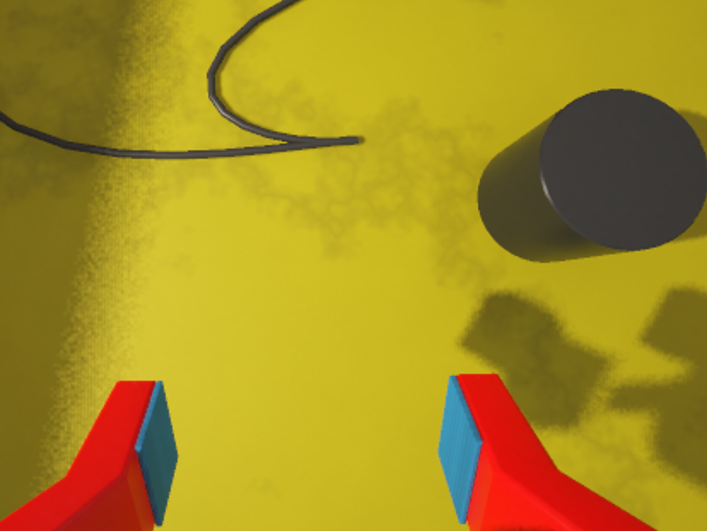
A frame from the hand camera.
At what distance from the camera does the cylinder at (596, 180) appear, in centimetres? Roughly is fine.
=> 18 cm
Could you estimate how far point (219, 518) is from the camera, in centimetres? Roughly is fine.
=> 22 cm
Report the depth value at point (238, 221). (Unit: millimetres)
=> 225 mm
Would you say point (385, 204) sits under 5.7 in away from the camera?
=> no
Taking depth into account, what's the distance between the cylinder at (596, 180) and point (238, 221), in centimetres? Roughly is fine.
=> 15 cm
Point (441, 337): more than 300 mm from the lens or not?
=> no
